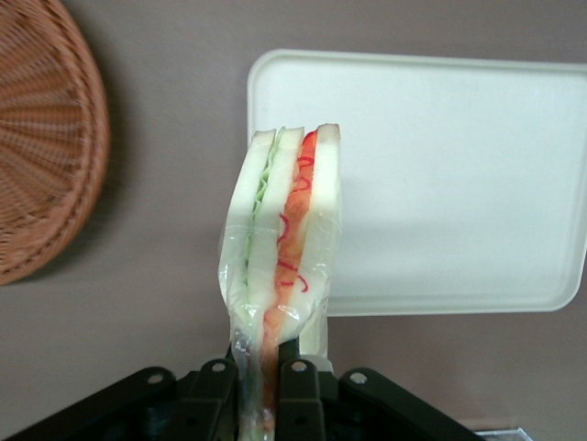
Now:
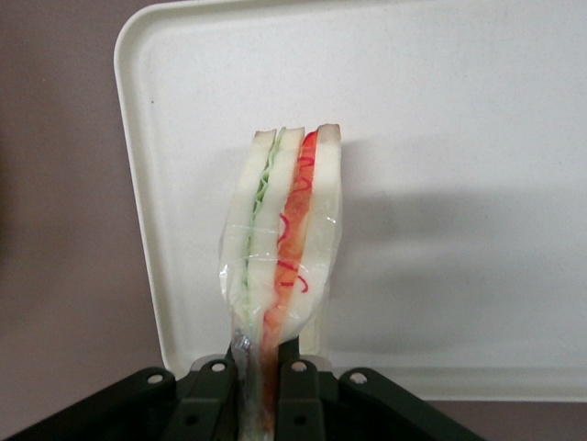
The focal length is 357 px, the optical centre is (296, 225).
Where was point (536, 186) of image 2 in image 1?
[487, 182]
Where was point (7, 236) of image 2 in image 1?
[135, 196]
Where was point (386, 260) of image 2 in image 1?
[402, 223]
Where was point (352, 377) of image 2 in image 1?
on the gripper
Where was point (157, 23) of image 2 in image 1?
[277, 61]
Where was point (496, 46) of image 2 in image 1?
[471, 101]
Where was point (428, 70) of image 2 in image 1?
[435, 110]
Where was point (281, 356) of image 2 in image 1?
on the gripper
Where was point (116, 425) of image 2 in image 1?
on the gripper
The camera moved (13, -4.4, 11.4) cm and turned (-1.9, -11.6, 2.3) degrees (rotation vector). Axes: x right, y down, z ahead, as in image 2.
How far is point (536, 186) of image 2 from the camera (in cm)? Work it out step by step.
In image 1: (487, 182)
Lens distortion: small
Corrected for the turn = (487, 182) rotated by (1.9, 11.6, -2.3) degrees = (592, 152)
Shift in x = 592 − 536 = 56 px
Pixels from centre = 592 − 296 = 296 px
Depth = (focal length × move right − pixels from centre × move ahead) / shift = (357 × 13 − 296 × 11.4) / 56 = (4641 − 3374.4) / 56 = 1266.6 / 56 = 22.6 cm
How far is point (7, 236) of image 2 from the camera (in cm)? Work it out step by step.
In image 1: (135, 196)
Lens distortion: small
Corrected for the turn = (135, 196) rotated by (1.9, 11.6, -2.3) degrees = (214, 191)
Shift in x = 214 − 7 = 207 px
Pixels from centre = 214 − 296 = -82 px
Depth = (focal length × move right − pixels from centre × move ahead) / shift = (357 × 13 − (-82) × 11.4) / 207 = (4641 − (-934.8)) / 207 = 5575.8 / 207 = 26.9 cm
